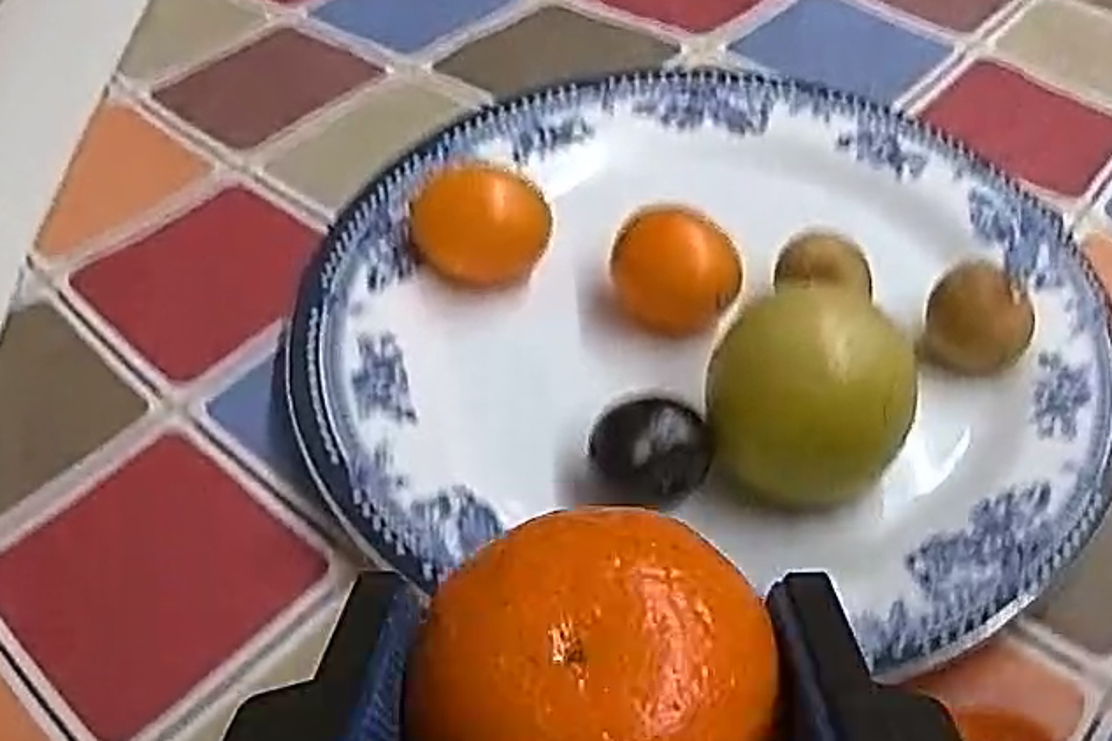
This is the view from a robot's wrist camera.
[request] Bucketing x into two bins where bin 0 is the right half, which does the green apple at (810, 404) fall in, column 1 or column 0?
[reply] column 0
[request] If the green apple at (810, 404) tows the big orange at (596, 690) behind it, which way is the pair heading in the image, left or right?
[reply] right
